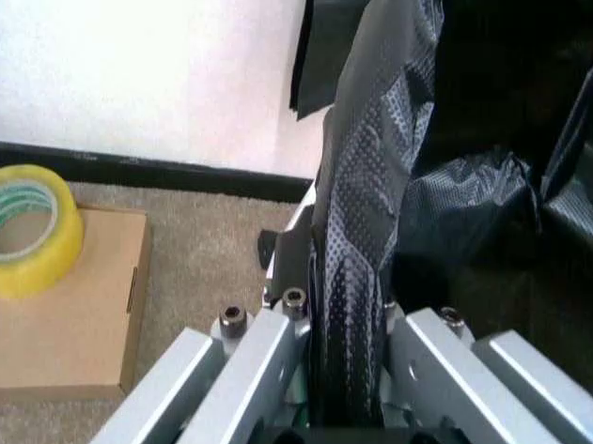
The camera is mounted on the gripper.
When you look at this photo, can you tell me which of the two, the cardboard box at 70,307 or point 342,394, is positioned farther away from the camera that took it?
That would be the cardboard box at 70,307.
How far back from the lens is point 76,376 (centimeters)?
It's roughly 34 centimeters from the lens.
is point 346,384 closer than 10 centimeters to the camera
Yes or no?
yes
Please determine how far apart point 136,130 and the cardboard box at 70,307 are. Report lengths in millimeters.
Around 204 millimeters.
